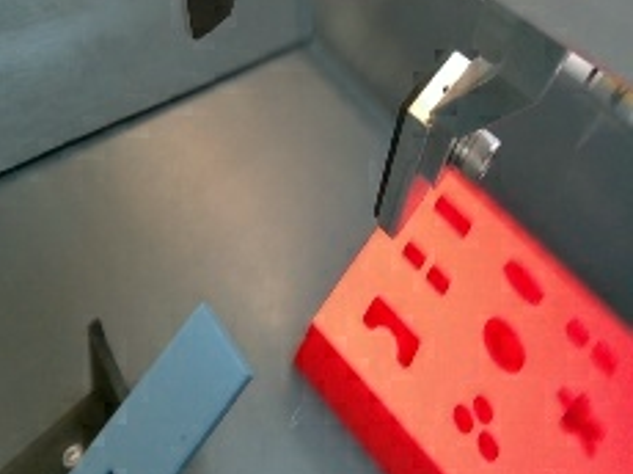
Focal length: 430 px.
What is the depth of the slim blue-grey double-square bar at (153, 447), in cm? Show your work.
Physical span ≈ 4.1 cm
Edges: (114, 418), (180, 468)
Span in pixels = √((180 - 114)² + (468 - 418)²) = 83 px
Distance = focal length · physical span / span in pixels = 430 · 4.1 / 83 = 21.2 cm
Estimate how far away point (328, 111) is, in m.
0.532
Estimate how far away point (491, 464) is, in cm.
29.0
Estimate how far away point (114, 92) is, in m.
0.416
